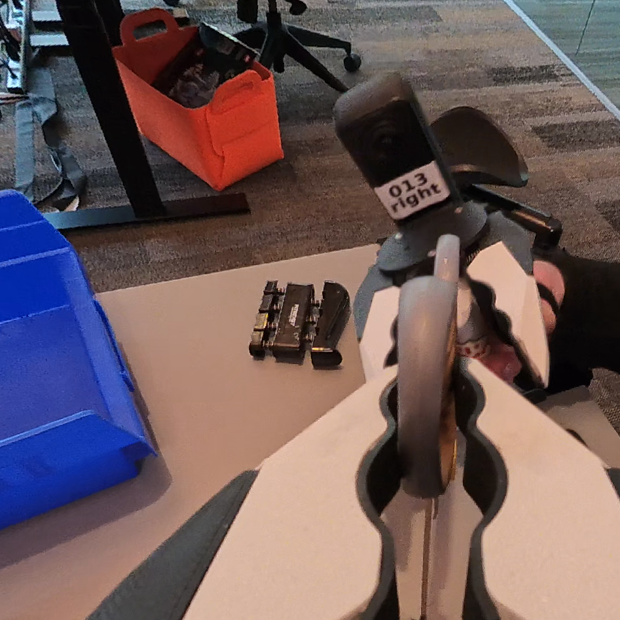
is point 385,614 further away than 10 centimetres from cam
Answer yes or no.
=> no
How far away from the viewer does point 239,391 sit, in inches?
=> 17.9
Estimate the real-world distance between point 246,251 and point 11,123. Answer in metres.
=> 0.953
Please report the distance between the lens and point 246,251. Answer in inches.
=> 68.6
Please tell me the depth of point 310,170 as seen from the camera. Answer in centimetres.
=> 201.1
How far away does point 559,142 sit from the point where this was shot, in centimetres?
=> 214.6
